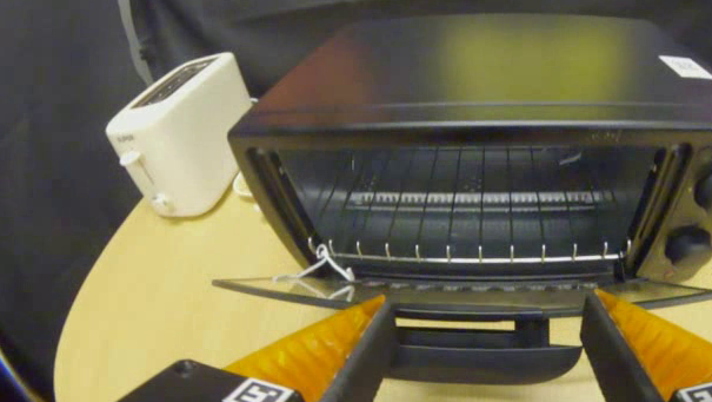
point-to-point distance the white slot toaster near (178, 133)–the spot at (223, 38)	0.384m.
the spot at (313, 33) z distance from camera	0.614m.
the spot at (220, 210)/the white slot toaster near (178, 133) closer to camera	The white slot toaster near (178, 133).
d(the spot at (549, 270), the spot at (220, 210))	0.388m.
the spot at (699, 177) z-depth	0.143m.
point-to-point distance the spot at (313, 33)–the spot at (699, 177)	0.634m.
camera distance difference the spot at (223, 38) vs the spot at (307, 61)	0.379m.
